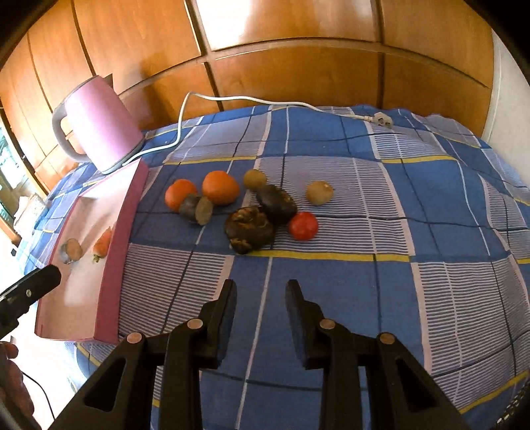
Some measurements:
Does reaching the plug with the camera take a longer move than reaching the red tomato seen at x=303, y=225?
Yes
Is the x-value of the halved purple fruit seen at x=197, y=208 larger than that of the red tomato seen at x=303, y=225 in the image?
No
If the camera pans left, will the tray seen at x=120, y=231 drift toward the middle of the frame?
Yes
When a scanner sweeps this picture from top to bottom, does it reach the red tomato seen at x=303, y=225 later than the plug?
Yes
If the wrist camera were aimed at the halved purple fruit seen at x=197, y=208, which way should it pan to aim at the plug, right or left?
Right
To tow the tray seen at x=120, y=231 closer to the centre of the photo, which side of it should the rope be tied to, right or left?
Right
